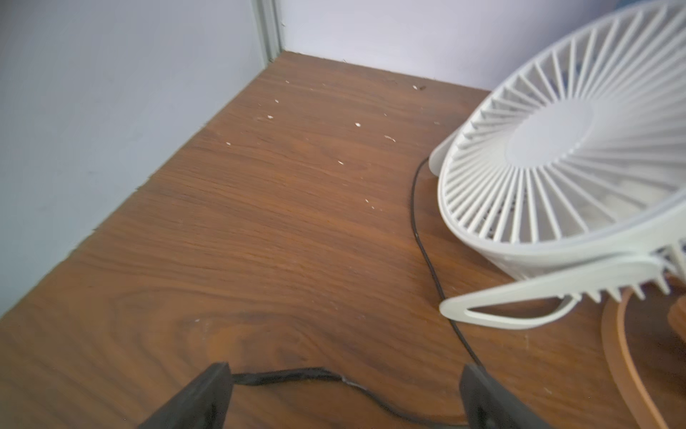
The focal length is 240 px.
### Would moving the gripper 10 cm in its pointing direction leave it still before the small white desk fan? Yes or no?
No.

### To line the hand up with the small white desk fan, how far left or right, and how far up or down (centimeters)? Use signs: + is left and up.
[-12.4, 5.6]

